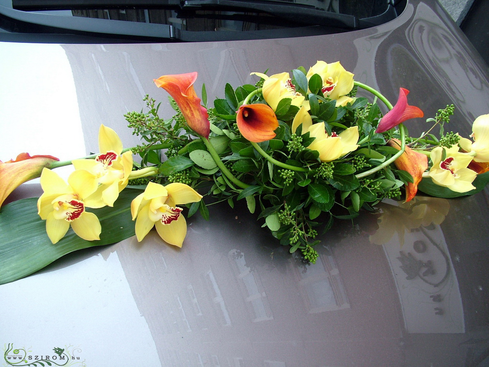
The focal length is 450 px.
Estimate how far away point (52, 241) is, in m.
0.640
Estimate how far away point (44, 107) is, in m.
0.796
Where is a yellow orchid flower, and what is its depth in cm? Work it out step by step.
Position in the image: (108, 167)
Endpoints: (104, 206), (110, 128)
Span in pixels = √((110 - 104)² + (206 - 128)²) = 78 px
Physical span ≈ 10.8 cm
Depth = focal length × physical span / span in pixels = 450 × 10.8 / 78 = 62.3 cm
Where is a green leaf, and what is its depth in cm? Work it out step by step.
Position in the image: (174, 165)
Endpoints: (158, 171), (191, 160)
Span in pixels = √((191 - 158)² + (171 - 160)²) = 35 px
Physical span ≈ 5.0 cm
Depth = focal length × physical span / span in pixels = 450 × 5.0 / 35 = 64.3 cm
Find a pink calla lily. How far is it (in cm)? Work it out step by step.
Position in the image: (187, 100)
Endpoints: (171, 75), (208, 136)
Span in pixels = √((208 - 171)² + (136 - 75)²) = 71 px
Physical span ≈ 9.9 cm
Depth = focal length × physical span / span in pixels = 450 × 9.9 / 71 = 62.7 cm
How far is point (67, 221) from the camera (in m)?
0.639
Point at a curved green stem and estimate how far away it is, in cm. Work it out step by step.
Position in the image: (94, 155)
Endpoints: (49, 166), (171, 144)
Span in pixels = √((171 - 49)² + (166 - 144)²) = 124 px
Physical span ≈ 18.8 cm
Depth = focal length × physical span / span in pixels = 450 × 18.8 / 124 = 68.2 cm
